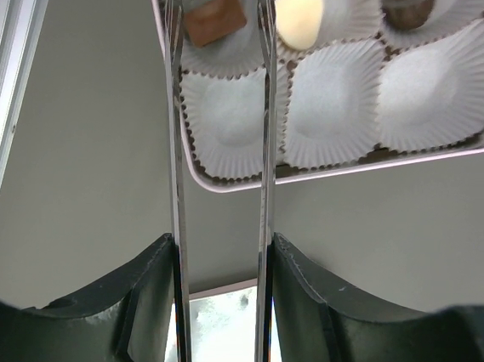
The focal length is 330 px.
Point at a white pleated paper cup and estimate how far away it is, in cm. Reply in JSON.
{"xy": [330, 130], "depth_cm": 22.8}
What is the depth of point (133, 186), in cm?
26.1
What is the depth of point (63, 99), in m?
0.246
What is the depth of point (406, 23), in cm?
18.5
